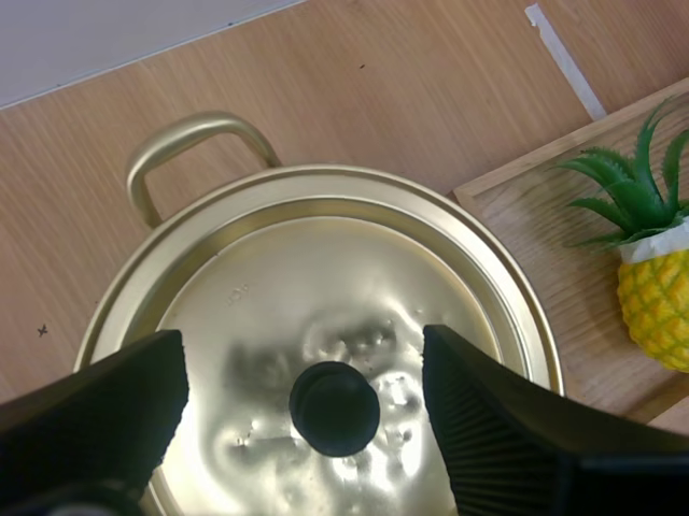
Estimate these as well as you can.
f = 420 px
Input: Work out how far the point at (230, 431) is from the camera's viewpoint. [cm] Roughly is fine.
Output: 14 cm
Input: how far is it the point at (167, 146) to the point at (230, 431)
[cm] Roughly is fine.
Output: 10 cm
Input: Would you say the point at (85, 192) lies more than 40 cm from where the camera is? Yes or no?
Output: no
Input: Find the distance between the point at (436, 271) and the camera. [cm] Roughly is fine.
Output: 16 cm
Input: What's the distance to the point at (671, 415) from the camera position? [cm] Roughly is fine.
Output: 21 cm
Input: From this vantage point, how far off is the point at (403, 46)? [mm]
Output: 262 mm
